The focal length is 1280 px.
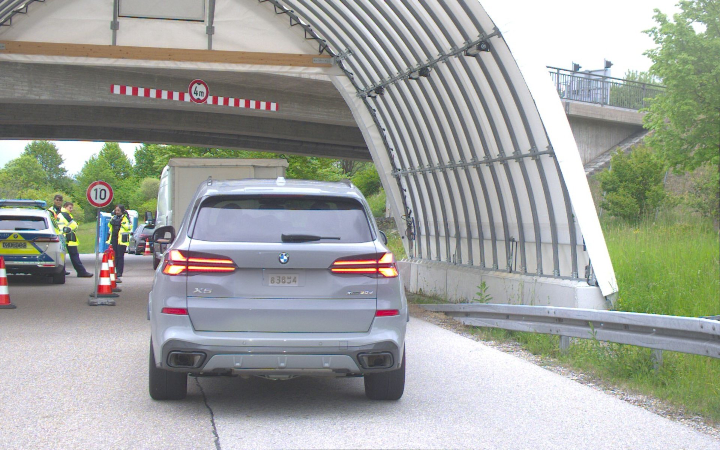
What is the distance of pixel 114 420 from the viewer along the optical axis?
9088 mm

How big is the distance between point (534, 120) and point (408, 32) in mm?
4128

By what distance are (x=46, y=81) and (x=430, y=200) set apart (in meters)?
14.9

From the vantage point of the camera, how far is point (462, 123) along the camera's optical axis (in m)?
21.7

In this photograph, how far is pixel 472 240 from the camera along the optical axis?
23504 millimetres

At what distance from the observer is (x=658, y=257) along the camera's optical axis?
18.2 metres

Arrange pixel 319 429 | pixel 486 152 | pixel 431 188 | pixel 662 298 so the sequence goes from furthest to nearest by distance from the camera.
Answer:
pixel 431 188
pixel 486 152
pixel 662 298
pixel 319 429

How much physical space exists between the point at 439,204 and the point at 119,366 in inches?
535

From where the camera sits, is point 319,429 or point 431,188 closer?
point 319,429

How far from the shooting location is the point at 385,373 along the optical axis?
965 cm

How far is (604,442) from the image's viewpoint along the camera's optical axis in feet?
28.2

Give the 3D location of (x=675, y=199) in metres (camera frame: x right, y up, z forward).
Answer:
(8.75, 0.58, 35.33)

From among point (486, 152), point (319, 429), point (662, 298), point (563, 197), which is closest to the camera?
point (319, 429)

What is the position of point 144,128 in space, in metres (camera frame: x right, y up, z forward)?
(-8.18, 3.54, 49.45)

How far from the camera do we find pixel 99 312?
18.4 meters

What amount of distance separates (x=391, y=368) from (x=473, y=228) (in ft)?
46.0

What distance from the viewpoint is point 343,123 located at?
49130 millimetres

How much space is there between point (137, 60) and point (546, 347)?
14.1 meters

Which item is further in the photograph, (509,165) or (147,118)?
(147,118)

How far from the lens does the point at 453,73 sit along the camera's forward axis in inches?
826

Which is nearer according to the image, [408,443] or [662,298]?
[408,443]

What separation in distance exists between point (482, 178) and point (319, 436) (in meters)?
13.6

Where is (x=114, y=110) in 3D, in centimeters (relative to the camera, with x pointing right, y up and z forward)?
(-815, 368, 4309)
